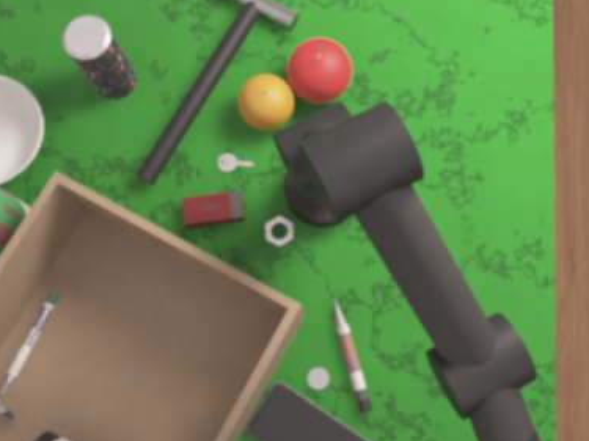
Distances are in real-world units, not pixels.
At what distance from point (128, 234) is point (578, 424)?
1.257m

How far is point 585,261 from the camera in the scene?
1.922 meters

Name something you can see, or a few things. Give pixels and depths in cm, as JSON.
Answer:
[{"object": "marker", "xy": [352, 361], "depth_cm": 95.7}, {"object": "can", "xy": [99, 57], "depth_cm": 93.0}]

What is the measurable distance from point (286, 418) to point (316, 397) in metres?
0.041

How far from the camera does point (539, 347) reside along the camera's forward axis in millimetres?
964

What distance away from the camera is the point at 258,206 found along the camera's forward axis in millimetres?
1015

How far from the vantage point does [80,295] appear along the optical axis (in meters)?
0.999

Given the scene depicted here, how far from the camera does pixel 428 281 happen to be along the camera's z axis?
68.6 centimetres

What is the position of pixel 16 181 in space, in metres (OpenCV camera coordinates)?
(-0.336, -0.048, 1.036)

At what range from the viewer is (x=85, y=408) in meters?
0.971

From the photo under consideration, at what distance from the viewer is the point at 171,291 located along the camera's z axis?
995 millimetres

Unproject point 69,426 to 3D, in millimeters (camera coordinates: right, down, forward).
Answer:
(-252, 231, 967)

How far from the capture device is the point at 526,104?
102.8 cm

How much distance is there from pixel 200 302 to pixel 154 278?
61 millimetres

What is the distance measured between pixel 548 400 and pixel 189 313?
0.428 meters
